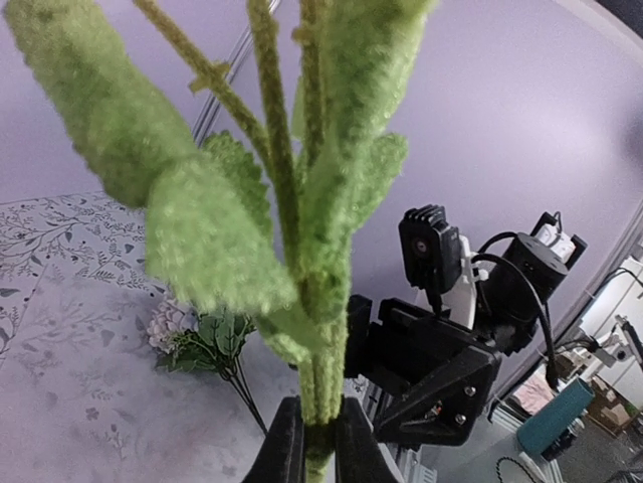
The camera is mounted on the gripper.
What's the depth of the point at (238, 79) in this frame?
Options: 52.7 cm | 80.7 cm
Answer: 80.7 cm
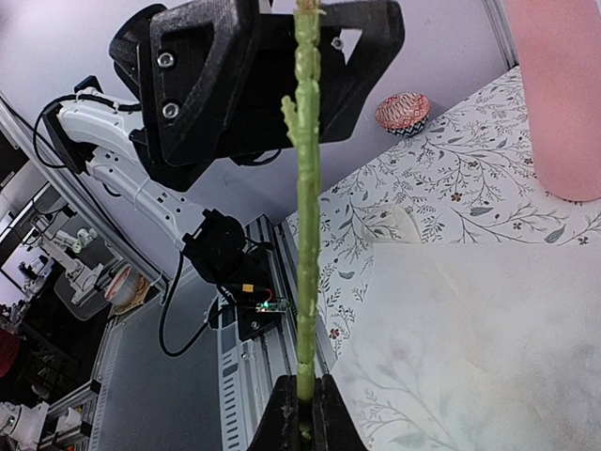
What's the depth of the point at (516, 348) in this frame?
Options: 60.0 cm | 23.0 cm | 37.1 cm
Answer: 23.0 cm
